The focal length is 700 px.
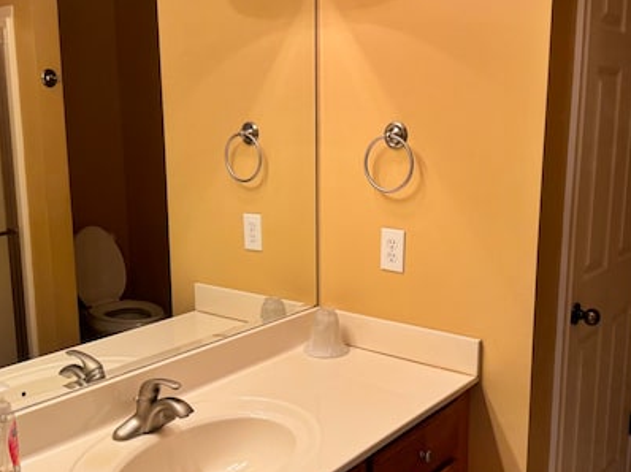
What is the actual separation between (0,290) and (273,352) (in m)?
0.80

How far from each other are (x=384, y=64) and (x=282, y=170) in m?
0.42

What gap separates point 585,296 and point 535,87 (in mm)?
718

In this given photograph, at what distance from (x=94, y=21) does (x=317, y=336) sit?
1017 mm

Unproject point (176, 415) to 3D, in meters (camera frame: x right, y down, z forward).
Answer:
(-0.30, 0.39, 1.50)

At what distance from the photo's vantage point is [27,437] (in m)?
1.40

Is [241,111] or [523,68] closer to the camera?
[523,68]

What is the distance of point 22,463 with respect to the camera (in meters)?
1.38

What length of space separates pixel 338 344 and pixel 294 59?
0.84 metres

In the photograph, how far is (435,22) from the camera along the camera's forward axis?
5.92ft

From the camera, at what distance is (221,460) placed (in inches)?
63.1

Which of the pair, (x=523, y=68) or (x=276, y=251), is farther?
(x=276, y=251)

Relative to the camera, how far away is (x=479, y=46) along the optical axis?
174 centimetres

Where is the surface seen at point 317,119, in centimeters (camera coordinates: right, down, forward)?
(1, -34, 208)

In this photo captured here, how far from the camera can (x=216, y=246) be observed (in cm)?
199

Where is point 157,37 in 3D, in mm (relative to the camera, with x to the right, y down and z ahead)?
(-395, -497, 1771)

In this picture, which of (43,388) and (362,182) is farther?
(362,182)

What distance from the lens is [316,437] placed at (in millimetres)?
1493

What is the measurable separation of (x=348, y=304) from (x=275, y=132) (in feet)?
1.82

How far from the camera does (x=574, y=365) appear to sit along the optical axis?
2.06 metres

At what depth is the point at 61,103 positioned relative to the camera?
59.9 inches
